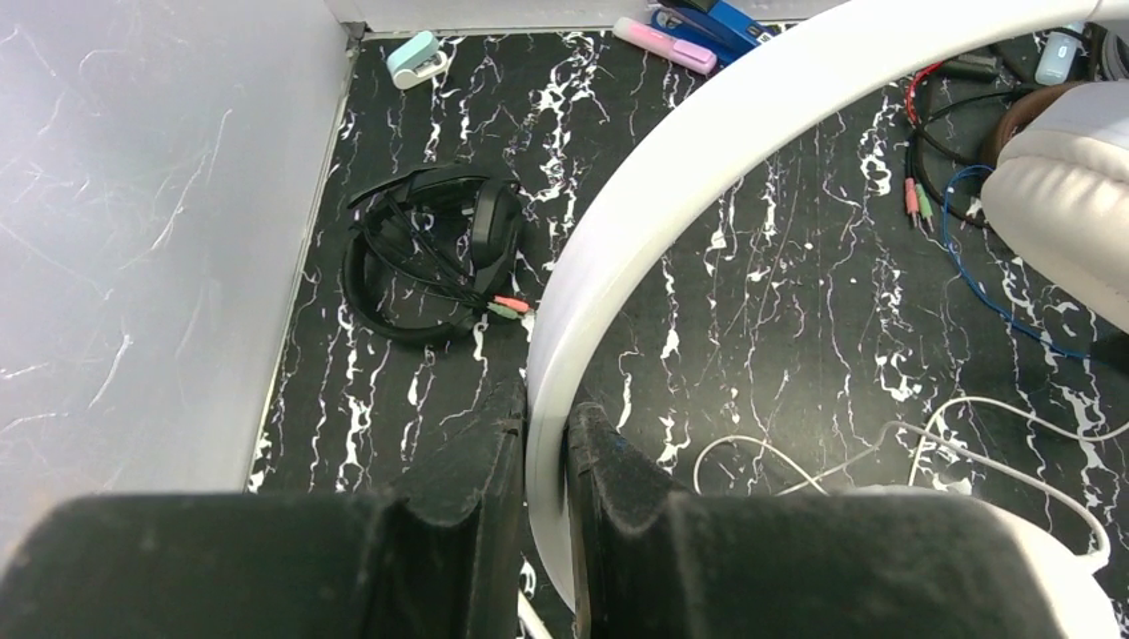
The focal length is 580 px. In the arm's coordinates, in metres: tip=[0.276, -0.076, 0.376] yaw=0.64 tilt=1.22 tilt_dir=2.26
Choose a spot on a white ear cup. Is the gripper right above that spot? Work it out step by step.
White ear cup: at (1056, 187)
Spot straight below the gripper: (544, 393)
Gap right in the image ≈ 0.107 m
Gap up in the image ≈ 0.029 m
Image right, in the arm's axes = (cos(yaw), sin(yaw)) = (cos(0.64), sin(0.64)) = (0.802, 0.597)
Image up, in the arm's axes = (-sin(yaw), cos(yaw)) = (-0.597, 0.802)
Move = gap right * image right + gap up * image up = 0.107 * (0.802, 0.597) + 0.029 * (-0.597, 0.802) = (0.069, 0.087) m
New position = tip + move = (0.276, -0.076) + (0.069, 0.087) = (0.345, 0.011) m
Distance to move = sqrt(0.069^2 + 0.087^2) = 0.111 m
Lined up (within 0.02 m)? 0.111 >= 0.02, so no
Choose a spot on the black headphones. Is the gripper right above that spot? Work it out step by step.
Black headphones: at (437, 189)
Spot straight below the gripper: (544, 393)
Gap right in the image ≈ -0.149 m
Gap up in the image ≈ 0.262 m
Image right, in the arm's axes = (cos(yaw), sin(yaw)) = (cos(0.64), sin(0.64)) = (0.802, 0.597)
Image up, in the arm's axes = (-sin(yaw), cos(yaw)) = (-0.597, 0.802)
Move = gap right * image right + gap up * image up = -0.149 * (0.802, 0.597) + 0.262 * (-0.597, 0.802) = (-0.276, 0.121) m
New position = tip + move = (0.276, -0.076) + (-0.276, 0.121) = (0.000, 0.045) m
Distance to move = sqrt((-0.276)^2 + 0.121^2) = 0.301 m
Lined up (within 0.02 m)? 0.301 >= 0.02, so no
